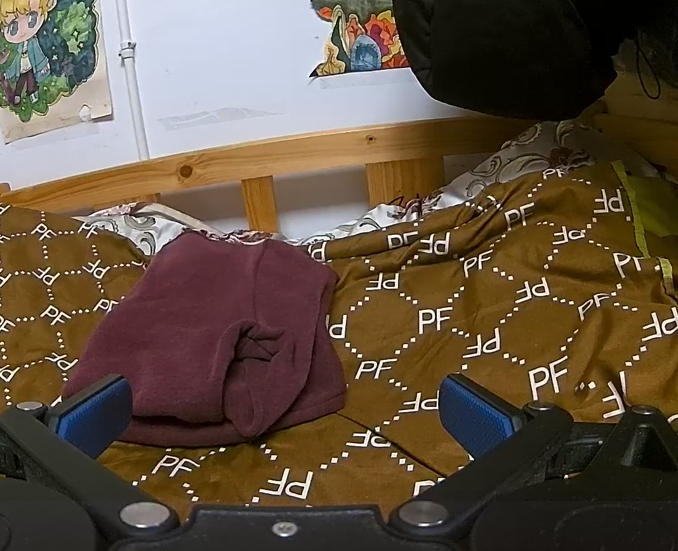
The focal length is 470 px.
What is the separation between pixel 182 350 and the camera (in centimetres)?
37.0

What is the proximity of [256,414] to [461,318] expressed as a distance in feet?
0.69

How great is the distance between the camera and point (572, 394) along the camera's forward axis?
302mm

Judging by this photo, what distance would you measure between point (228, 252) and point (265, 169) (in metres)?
0.21

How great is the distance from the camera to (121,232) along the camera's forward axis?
649 mm

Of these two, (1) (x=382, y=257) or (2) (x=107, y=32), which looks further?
(2) (x=107, y=32)

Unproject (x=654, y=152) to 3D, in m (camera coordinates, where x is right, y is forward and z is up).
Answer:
(0.405, 0.490, 0.149)

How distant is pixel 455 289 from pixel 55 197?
660mm

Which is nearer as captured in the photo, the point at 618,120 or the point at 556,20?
the point at 556,20

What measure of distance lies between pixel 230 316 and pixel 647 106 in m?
0.58

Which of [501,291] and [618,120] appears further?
[618,120]

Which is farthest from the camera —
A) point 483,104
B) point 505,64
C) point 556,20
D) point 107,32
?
point 107,32

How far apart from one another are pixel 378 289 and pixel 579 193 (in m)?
0.23

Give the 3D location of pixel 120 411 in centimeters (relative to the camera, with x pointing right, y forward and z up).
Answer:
(-5.9, 11.6, -3.8)

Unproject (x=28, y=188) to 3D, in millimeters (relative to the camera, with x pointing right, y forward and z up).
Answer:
(-542, 698, 152)

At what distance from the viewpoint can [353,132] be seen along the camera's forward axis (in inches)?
26.50

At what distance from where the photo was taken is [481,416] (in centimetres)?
10.7

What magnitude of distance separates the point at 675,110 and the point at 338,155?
48.1cm

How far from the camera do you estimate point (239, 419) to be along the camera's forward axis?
33.4cm

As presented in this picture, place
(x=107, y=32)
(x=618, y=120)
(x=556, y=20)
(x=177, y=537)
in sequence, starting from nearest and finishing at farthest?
(x=177, y=537) < (x=556, y=20) < (x=618, y=120) < (x=107, y=32)

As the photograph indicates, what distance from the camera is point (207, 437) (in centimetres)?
34.6

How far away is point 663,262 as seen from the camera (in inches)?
12.94

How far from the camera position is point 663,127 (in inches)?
18.43
